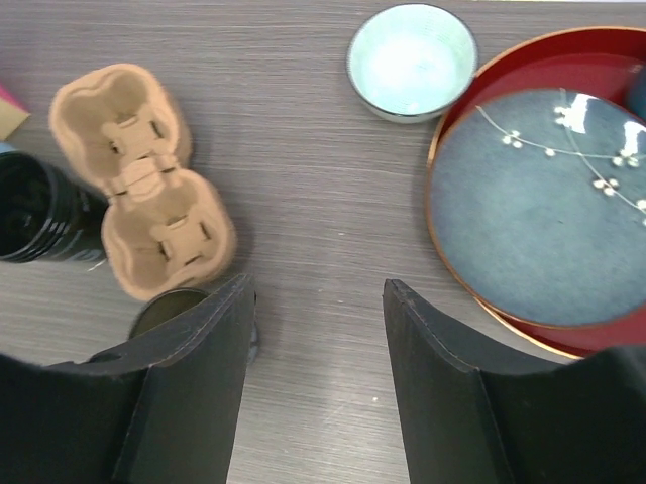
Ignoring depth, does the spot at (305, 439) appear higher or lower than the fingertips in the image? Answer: Lower
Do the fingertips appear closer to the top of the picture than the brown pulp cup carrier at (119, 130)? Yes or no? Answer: No
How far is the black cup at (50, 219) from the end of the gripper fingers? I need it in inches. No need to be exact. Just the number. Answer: 10
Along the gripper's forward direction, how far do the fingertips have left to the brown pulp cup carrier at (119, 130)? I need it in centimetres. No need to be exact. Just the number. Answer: 25
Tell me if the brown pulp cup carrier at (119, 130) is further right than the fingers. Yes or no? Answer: No
